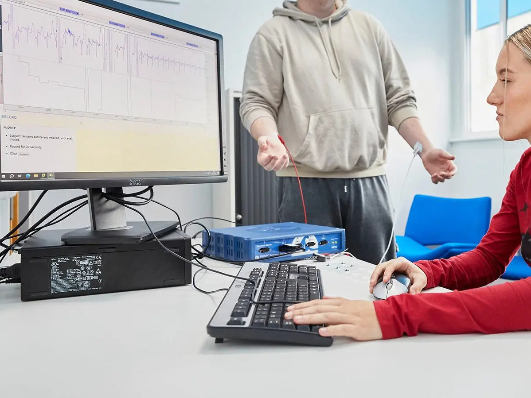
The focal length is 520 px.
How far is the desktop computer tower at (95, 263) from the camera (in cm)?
89.7
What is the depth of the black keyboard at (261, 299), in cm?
72.9
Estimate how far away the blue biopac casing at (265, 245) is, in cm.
124.5
